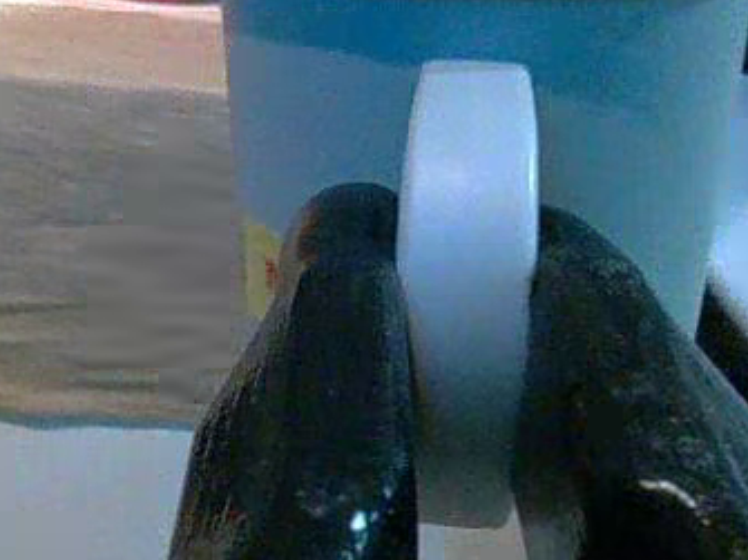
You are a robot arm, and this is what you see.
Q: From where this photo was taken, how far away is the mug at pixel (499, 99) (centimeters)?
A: 8.9 centimeters
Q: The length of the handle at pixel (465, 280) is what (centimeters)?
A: 4.6 centimeters
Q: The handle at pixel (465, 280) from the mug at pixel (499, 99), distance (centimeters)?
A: 2.2 centimeters
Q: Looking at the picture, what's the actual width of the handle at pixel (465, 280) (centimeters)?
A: 1.0 centimeters
